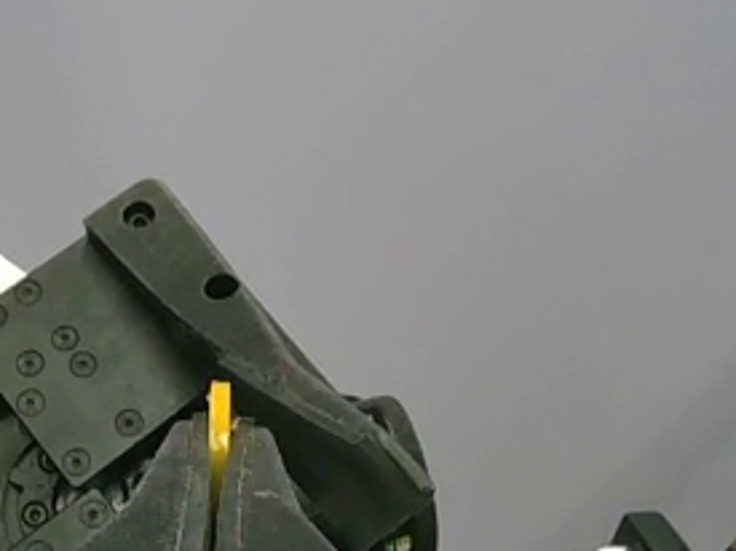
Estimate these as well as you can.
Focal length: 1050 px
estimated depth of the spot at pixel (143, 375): 0.232 m
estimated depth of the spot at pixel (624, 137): 0.651 m
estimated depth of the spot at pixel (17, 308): 0.239 m
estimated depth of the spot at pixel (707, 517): 0.768 m
